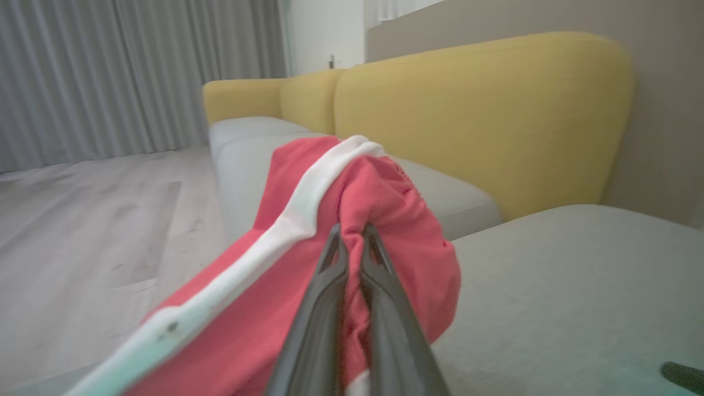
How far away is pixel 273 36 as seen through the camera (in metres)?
3.011

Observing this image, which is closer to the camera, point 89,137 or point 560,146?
point 560,146

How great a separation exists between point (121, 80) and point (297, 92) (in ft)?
6.791

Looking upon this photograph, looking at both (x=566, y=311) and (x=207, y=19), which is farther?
(x=207, y=19)

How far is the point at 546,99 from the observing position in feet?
1.716

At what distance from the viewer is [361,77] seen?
114.1cm

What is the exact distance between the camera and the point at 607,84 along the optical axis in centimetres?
49.8

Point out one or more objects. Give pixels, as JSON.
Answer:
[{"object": "red garment", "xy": [396, 204]}]

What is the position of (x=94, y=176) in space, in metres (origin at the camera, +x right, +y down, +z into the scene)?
(-2.071, -0.270, 2.075)

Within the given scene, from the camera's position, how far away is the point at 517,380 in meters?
0.176

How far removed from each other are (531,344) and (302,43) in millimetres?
2896

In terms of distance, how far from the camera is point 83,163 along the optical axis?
2.556 m

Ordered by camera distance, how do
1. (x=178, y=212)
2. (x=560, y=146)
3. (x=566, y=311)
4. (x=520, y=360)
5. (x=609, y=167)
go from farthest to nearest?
(x=178, y=212) → (x=609, y=167) → (x=560, y=146) → (x=566, y=311) → (x=520, y=360)

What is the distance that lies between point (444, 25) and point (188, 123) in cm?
290.5

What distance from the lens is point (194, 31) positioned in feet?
8.789

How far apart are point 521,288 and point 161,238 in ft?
4.361

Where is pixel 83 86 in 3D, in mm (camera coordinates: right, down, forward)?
(-2578, -1196, 2438)

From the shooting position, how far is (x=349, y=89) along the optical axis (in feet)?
4.079
